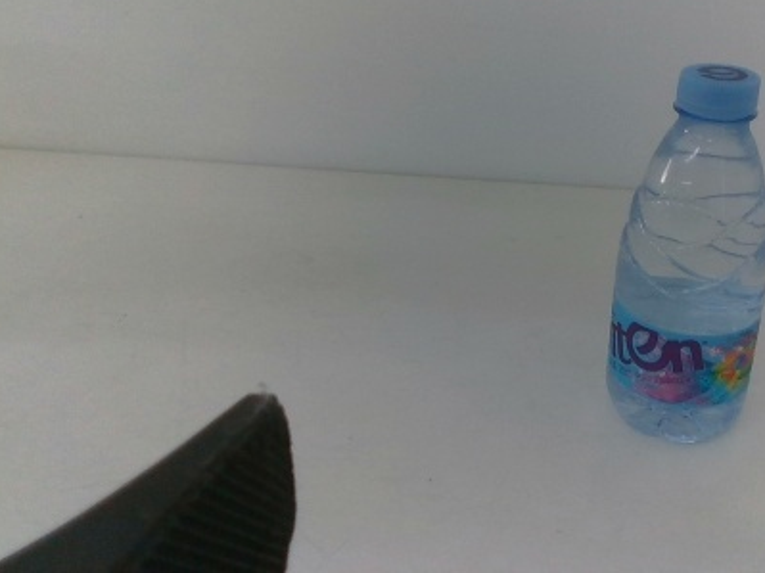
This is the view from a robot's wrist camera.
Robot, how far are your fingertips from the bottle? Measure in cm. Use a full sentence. Measured from the fingertips, the bottle is 23.9 cm away.
